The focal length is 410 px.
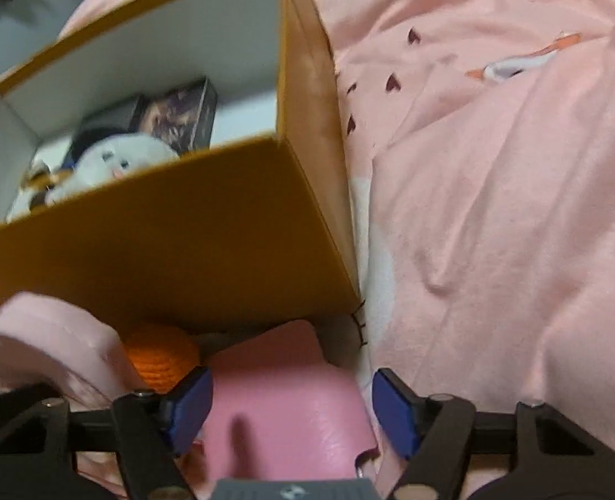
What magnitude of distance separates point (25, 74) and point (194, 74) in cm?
16.2

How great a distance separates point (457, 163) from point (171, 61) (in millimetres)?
251

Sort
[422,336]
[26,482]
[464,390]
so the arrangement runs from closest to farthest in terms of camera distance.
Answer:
[26,482] → [464,390] → [422,336]

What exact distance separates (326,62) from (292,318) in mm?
168

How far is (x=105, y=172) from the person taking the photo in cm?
21.3

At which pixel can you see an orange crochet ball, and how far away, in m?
(162, 353), 0.186 m

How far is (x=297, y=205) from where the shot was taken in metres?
0.135

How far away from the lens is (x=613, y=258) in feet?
0.303

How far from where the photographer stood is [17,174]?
0.326 metres

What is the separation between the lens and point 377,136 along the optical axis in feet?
0.752

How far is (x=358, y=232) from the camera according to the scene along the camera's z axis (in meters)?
0.204

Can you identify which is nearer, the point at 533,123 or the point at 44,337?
the point at 44,337

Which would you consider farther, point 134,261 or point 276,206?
point 134,261

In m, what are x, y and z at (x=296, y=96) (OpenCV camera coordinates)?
(-0.003, -0.053, 0.139)

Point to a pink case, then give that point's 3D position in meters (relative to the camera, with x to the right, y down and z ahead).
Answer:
[285,415], at (-0.010, 0.074, 0.178)

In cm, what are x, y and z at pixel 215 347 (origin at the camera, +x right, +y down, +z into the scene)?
(-5.0, 5.2, 21.9)

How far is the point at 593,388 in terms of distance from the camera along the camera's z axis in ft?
0.260

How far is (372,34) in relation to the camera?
1.076ft

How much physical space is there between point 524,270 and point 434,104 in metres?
0.129
